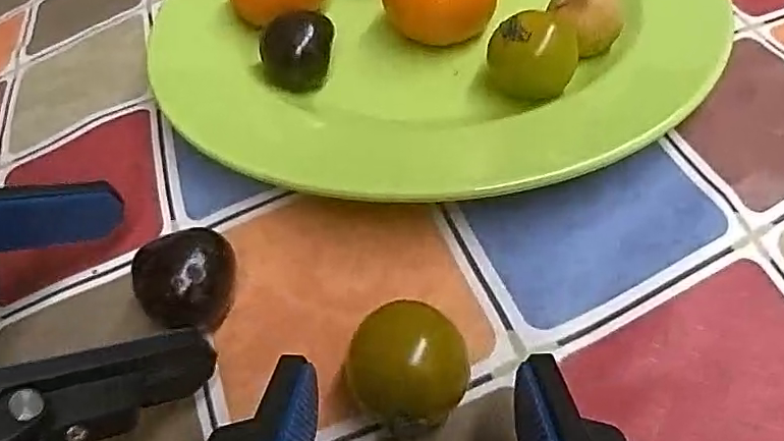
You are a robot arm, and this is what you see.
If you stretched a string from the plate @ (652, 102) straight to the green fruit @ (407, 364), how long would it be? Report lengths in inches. approx 4 inches
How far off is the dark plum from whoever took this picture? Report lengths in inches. Close to 6 inches.
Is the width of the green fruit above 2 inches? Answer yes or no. No
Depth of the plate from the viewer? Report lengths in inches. I'd estimate 7 inches.
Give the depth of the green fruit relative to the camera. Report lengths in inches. The green fruit sits about 5 inches away.
